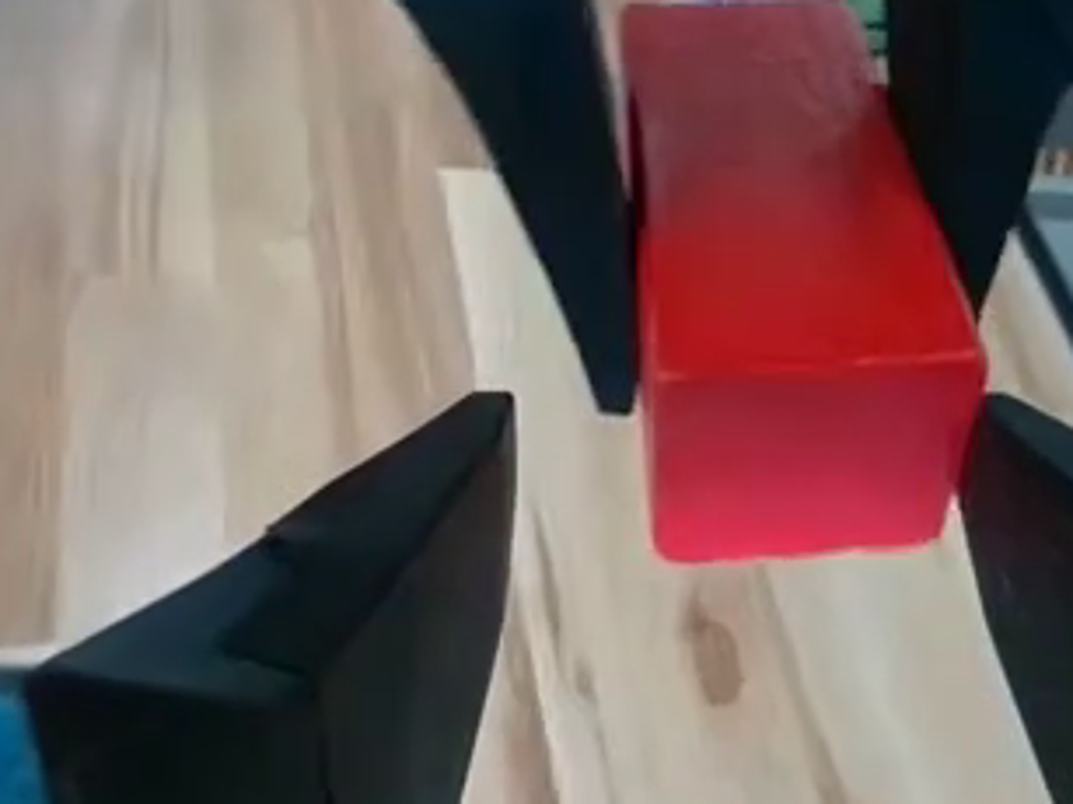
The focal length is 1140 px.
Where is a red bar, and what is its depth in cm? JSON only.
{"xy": [809, 333], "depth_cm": 10.0}
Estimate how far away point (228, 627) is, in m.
0.063
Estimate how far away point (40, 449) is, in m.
0.326
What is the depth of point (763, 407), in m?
0.101
